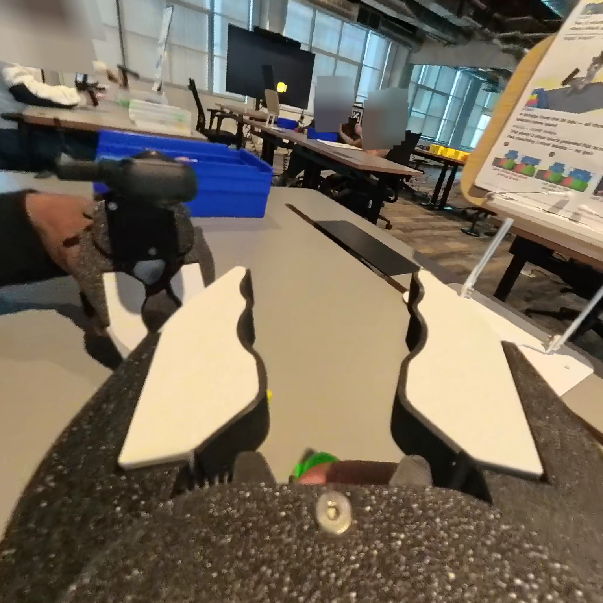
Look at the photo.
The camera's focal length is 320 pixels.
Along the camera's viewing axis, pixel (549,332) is 44 cm out.
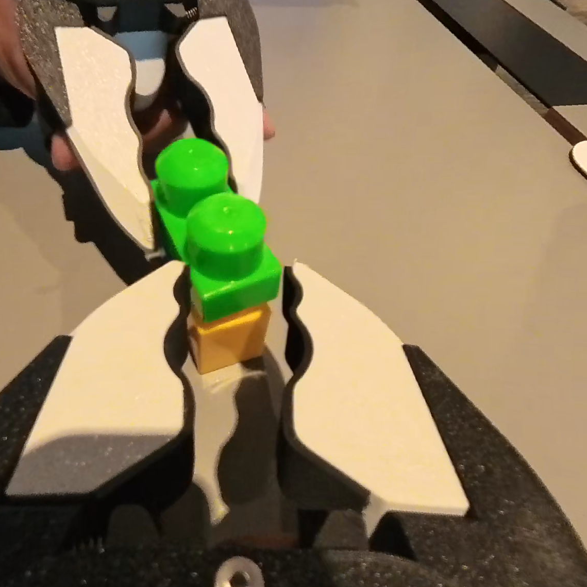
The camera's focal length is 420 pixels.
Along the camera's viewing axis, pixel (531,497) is 7 cm out.
